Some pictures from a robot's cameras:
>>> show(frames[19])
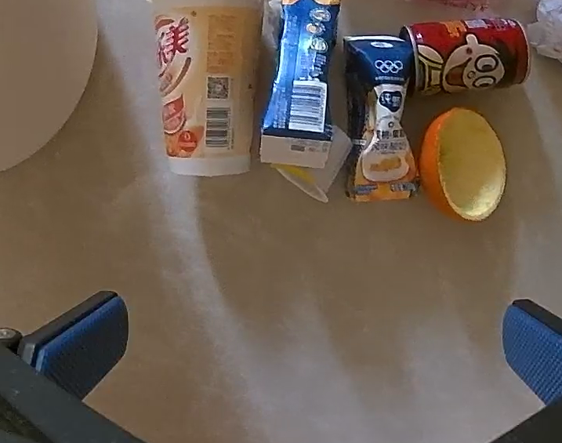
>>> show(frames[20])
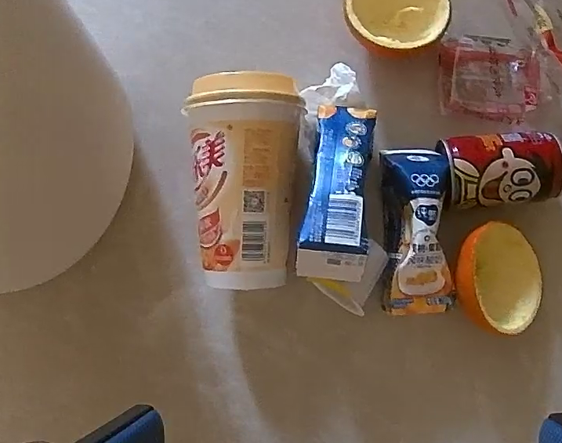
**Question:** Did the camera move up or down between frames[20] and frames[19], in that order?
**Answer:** Down.

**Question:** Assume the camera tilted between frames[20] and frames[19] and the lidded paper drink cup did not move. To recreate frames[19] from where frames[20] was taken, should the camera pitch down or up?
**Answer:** Down.

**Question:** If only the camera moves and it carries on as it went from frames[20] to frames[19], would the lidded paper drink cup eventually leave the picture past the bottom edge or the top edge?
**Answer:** The top edge.

